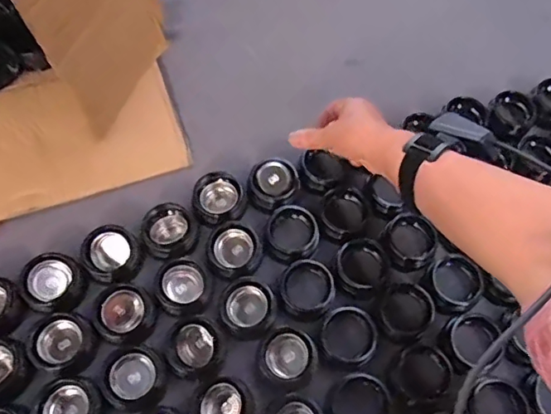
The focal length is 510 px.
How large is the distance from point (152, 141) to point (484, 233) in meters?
0.453

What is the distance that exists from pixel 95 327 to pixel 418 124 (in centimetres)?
48.2

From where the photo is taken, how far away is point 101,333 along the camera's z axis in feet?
1.832

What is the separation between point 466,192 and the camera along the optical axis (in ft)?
1.348

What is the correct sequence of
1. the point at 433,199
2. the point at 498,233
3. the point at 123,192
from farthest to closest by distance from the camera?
the point at 123,192 > the point at 433,199 > the point at 498,233

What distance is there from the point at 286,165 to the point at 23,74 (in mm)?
381

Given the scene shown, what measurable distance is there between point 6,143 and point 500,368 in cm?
65.6

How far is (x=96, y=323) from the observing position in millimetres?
558

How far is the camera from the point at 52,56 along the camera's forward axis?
52.6 centimetres

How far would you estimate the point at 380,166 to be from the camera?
0.518 meters

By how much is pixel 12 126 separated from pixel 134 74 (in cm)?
17.0

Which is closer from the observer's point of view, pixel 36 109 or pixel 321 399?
pixel 321 399

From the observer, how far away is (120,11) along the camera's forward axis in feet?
2.058

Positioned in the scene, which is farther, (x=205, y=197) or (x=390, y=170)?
(x=205, y=197)

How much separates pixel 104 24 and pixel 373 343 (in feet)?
1.583

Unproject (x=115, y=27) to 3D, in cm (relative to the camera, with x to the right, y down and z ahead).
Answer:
(-19.4, -21.8, 62.4)

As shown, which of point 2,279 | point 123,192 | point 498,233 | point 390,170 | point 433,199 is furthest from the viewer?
point 123,192

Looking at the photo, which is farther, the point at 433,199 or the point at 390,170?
the point at 390,170

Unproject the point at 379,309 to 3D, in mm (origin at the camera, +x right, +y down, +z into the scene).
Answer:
(124, 122, 596)

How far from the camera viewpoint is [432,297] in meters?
0.582

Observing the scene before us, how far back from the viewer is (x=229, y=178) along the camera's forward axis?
0.645 meters

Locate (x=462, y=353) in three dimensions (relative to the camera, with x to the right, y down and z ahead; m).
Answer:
(0.215, 0.168, 0.575)

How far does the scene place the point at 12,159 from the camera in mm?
649
